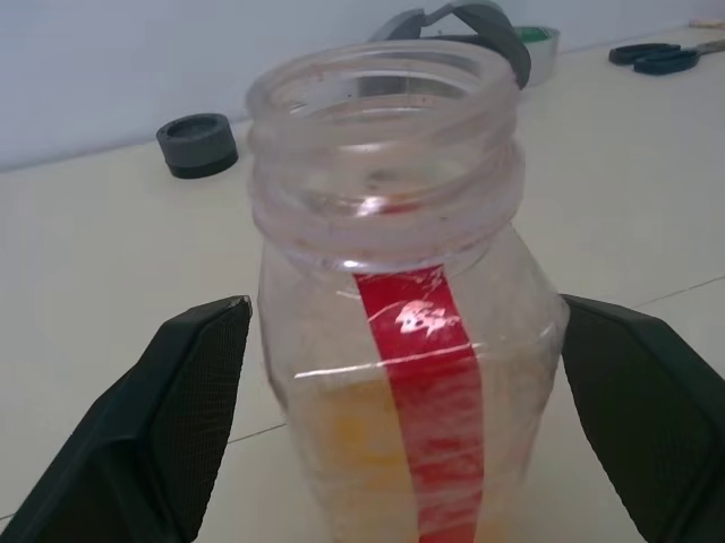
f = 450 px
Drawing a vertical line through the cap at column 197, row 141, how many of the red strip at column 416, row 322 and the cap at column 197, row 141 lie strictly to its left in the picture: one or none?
None
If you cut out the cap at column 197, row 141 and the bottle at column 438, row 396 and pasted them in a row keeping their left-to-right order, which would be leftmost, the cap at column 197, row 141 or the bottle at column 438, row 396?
The cap
